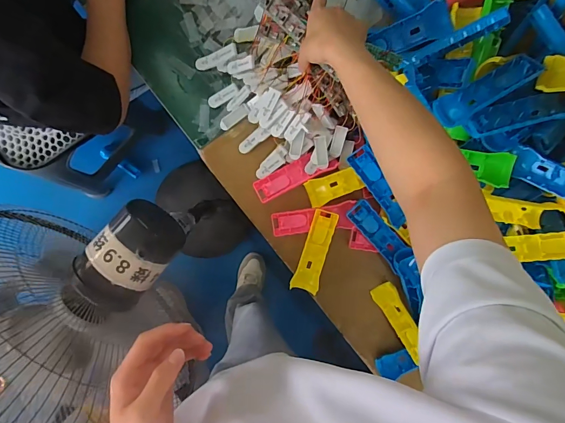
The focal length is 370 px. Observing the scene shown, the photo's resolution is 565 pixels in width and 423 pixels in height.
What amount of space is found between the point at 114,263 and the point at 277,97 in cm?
35.8

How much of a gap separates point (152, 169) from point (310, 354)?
2.992ft

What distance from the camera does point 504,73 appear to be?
0.540 m

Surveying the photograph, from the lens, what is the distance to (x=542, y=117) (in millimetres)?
536

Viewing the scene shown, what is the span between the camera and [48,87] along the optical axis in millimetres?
482

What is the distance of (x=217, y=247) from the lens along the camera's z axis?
1.456 meters

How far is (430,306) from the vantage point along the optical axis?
0.269 metres

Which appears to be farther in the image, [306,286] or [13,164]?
[13,164]

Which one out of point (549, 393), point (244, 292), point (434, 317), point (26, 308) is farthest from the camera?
point (244, 292)

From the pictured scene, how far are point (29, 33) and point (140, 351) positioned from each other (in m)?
0.405

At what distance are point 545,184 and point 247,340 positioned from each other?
59.5cm

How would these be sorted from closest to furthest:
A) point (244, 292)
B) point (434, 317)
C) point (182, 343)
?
point (434, 317) < point (182, 343) < point (244, 292)

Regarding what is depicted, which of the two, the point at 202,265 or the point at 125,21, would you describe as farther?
the point at 202,265

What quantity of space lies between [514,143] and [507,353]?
44.7 centimetres

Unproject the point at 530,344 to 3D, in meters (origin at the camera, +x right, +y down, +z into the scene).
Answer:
(0.141, 0.075, 0.207)

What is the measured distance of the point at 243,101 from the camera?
644mm

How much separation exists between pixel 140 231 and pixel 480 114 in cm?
51.0

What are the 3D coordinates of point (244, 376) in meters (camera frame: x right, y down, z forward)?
(-0.042, 0.186, 0.413)

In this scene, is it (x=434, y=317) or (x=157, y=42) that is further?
(x=157, y=42)

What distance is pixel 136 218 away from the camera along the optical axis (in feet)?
1.656

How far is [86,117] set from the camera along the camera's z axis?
561mm

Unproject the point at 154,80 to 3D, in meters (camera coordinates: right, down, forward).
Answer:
(-0.231, -0.238, 0.662)

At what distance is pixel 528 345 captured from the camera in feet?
0.679
